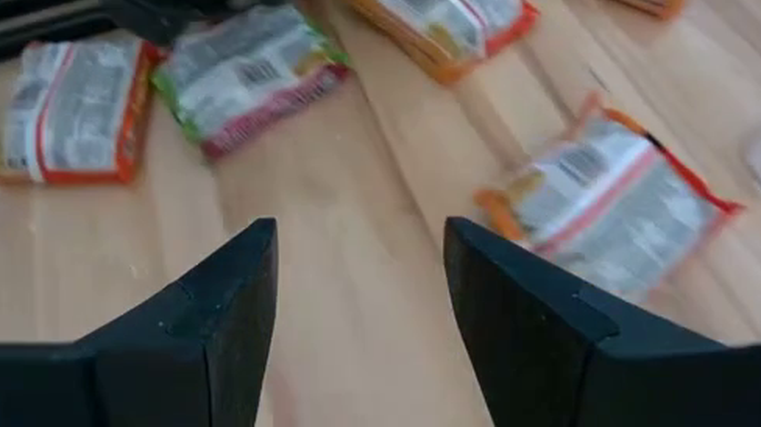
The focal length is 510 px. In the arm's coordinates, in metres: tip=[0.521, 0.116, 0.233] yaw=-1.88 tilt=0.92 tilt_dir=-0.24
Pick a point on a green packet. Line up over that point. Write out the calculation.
Green packet: pixel (253, 77)
Going straight down, the gripper lands at: (372, 381)
Gap right in the picture ≈ -0.080 m
Gap up in the picture ≈ 0.210 m
Picture right, in the arm's axes = (cos(yaw), sin(yaw)) = (cos(-1.88), sin(-1.88)) = (-0.304, -0.953)
Picture up, in the arm's axes = (-sin(yaw), cos(yaw)) = (0.953, -0.304)
Move = gap right · picture right + gap up · picture up = -0.080 · (-0.304, -0.953) + 0.210 · (0.953, -0.304) = (0.224, 0.012) m
Goal = tip + move = (0.521, 0.116) + (0.224, 0.012) = (0.745, 0.128) m
Length of the move = √(0.224² + 0.012²) = 0.224 m
Lined up to begin with (within 0.02 m)? 0.224 ≥ 0.02, so no
